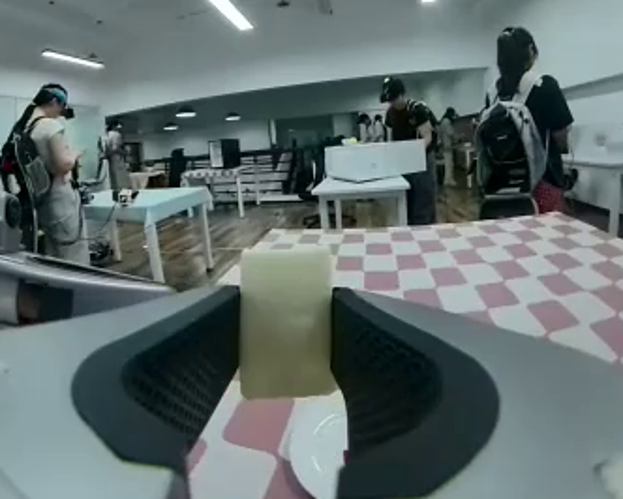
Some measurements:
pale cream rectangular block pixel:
(x=289, y=319)
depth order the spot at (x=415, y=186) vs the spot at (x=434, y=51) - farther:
spot at (x=434, y=51)
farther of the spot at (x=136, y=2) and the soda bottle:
not in the image
